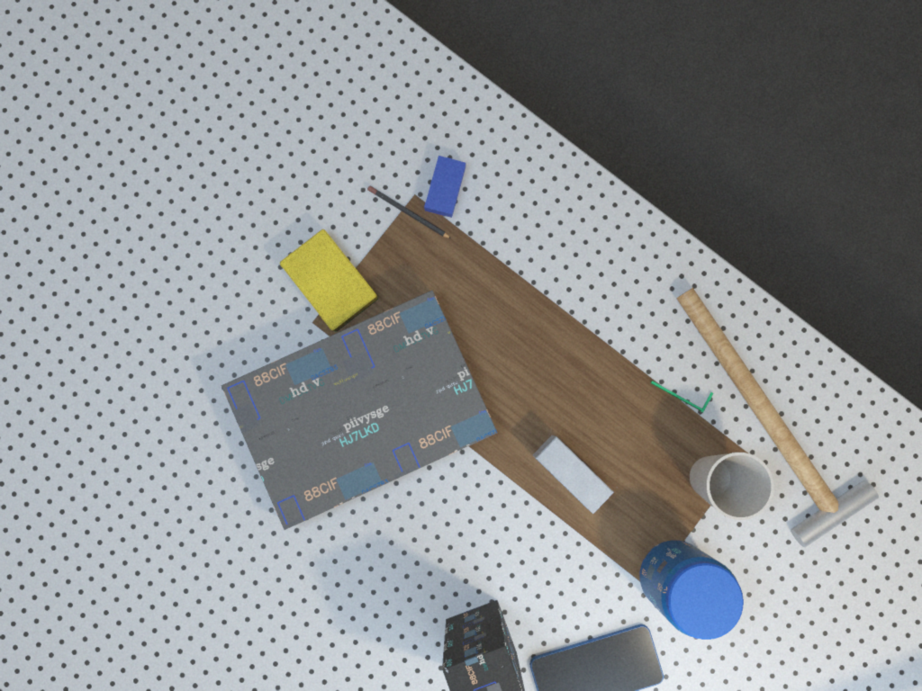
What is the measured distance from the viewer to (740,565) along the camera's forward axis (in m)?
1.063

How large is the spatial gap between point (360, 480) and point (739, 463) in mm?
454

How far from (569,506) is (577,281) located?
0.935 feet

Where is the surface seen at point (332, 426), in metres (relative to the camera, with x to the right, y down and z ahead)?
(-0.154, 0.098, 1.023)

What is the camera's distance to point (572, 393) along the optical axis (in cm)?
107.6

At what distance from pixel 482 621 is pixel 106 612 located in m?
0.473

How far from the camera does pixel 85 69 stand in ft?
3.634

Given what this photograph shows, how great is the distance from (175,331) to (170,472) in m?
0.179

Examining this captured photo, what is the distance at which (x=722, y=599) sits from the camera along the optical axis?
3.018 ft

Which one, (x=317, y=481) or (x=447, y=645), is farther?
(x=317, y=481)

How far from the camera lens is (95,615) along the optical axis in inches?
41.77

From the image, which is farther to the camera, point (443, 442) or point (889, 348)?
point (889, 348)

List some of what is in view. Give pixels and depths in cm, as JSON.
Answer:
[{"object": "cup", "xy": [734, 484], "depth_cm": 105.0}, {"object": "sponge", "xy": [329, 281], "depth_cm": 105.6}]

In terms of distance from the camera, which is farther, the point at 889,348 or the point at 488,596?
the point at 889,348

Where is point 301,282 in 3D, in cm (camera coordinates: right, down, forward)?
(-19.8, -7.9, 105.6)

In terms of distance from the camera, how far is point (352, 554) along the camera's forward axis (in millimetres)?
1065

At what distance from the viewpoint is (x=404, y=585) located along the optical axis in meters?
1.063

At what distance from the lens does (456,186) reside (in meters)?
1.073
